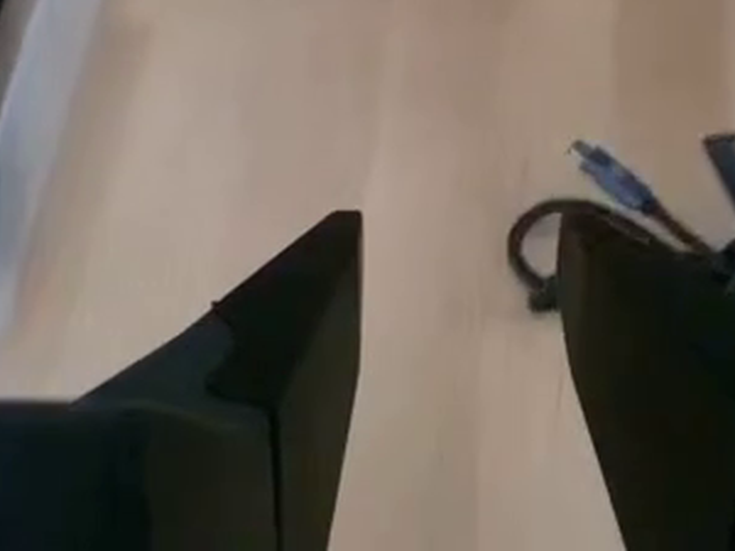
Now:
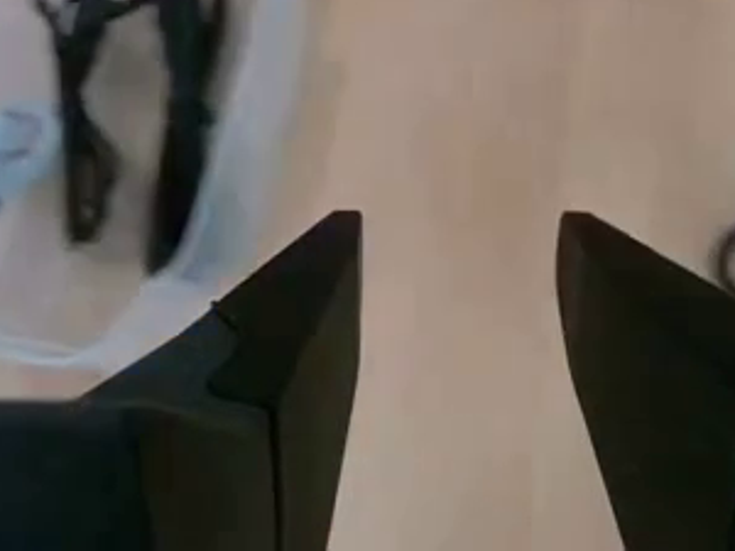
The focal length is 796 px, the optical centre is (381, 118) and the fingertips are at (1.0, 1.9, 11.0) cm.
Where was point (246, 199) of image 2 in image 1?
[31, 174]
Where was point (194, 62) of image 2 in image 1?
out of view
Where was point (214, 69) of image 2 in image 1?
out of view
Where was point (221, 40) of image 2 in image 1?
out of view
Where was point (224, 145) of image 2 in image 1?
[4, 114]
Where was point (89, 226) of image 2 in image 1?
out of view
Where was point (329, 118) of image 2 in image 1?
[126, 89]
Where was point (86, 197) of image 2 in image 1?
out of view
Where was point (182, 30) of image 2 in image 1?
out of view
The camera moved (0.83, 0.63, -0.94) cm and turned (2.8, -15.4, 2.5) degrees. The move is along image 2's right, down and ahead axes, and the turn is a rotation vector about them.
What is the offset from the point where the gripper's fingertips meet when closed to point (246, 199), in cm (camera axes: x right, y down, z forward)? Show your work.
Same point in image 1: (31, 174)
Lens distortion: small, but the shift is too small to rely on once the turn is undone
Depth ≈ 31.8 cm
Right of the camera = (x − centre x) × depth / focal length = (246 − 381) × 31.8 / 796 = -5.4 cm
Down from the camera = (y − centre y) × depth / focal length = (199 − 118) × 31.8 / 796 = 3.2 cm
Offset = (right, down, depth) − fingertips = (-5.4, 3.2, 31.8) − (1.0, 1.9, 11.0) = (-6.4, 1.3, 20.8) cm
Would the fingertips close on that exact spot? no
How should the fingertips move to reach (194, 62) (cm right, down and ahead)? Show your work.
Same point in image 1: out of view, so can't triangulate
Depth ≈ 33.1 cm
Right of the camera = (x − centre x) × depth / focal length = (194 − 381) × 33.1 / 796 = -7.8 cm
Down from the camera = (y − centre y) × depth / focal length = (62 − 118) × 33.1 / 796 = -2.3 cm
Offset = (right, down, depth) − fingertips = (-7.8, -2.3, 33.1) − (1.0, 1.9, 11.0) = (-8.8, -4.2, 22.1) cm
Would the fingertips close on that exact spot? no
